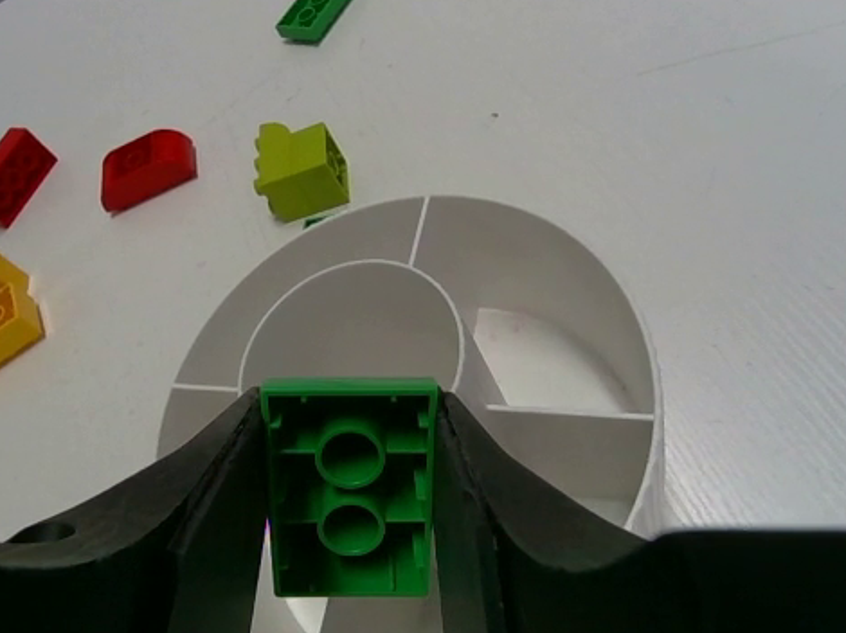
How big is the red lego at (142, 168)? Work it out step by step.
Physical size ≈ 6.3 cm
Opposite edges: (101, 189), (193, 144)
Size in the image = √((193 - 101)² + (189 - 144)²) = 102 px
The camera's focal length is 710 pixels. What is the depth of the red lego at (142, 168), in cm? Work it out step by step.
Distance = focal length × physical size / size in the image = 710 × 6.3 / 102 = 43.9 cm
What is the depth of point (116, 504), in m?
0.09
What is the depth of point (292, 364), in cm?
20.5
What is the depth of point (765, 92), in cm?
32.2
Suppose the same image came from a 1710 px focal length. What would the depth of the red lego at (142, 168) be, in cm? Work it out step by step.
Distance = focal length × physical size / size in the image = 1710 × 6.3 / 102 = 105.6 cm
